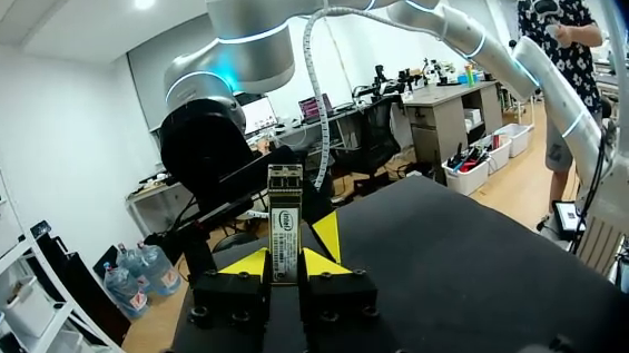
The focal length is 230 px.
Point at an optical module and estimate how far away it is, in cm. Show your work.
Pixel: (284, 207)
Edge pixels: (271, 224), (300, 224)
Span in pixels = 300 - 271 = 29 px
Real span: about 1.4 cm
Distance from the camera = focal length * real span / span in pixels = 230 * 1.4 / 29 = 11.1 cm
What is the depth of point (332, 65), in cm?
278.5
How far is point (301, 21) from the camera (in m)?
2.62
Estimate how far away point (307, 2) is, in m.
0.25
